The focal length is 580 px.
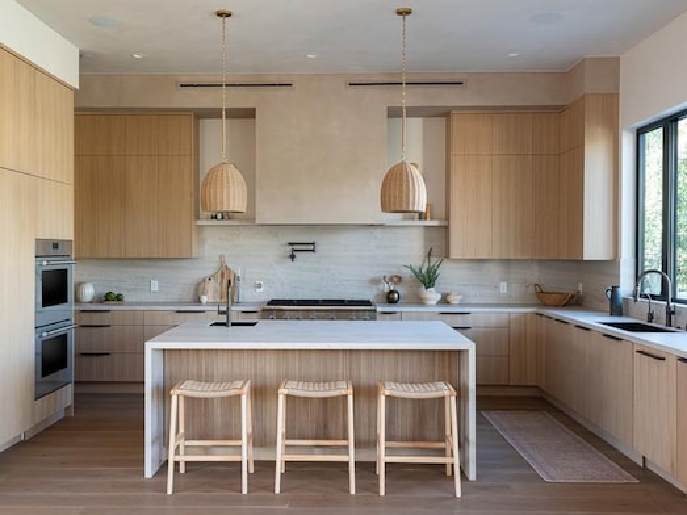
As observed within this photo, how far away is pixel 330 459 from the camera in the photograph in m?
3.51

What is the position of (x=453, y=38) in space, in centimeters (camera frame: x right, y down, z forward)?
(87, -174, 462)

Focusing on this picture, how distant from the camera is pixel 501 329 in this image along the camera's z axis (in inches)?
217

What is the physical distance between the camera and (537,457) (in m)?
3.90

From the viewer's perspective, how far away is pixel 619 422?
3.98 m

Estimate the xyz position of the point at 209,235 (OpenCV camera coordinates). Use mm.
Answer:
(-1415, -228, 6000)

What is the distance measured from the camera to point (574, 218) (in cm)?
534

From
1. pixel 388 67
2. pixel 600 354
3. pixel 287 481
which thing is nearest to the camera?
pixel 287 481

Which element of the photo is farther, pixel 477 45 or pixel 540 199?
pixel 540 199

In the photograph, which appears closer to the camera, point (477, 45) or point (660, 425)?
point (660, 425)

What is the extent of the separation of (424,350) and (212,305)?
2761 millimetres

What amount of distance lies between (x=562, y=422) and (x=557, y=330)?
30.5 inches

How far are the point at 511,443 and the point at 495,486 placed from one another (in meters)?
0.86

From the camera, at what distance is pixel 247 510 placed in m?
3.01

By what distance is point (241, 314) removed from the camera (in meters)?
5.48

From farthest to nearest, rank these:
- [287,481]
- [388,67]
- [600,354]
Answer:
1. [388,67]
2. [600,354]
3. [287,481]

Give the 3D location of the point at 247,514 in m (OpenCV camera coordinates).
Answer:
(-0.50, 1.34, 2.97)

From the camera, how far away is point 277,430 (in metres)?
3.34

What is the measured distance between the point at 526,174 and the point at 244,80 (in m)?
2.89

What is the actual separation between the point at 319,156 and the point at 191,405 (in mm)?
2816

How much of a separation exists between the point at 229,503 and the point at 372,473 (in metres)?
0.91

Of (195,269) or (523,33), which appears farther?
(195,269)

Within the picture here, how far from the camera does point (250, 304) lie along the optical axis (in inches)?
228
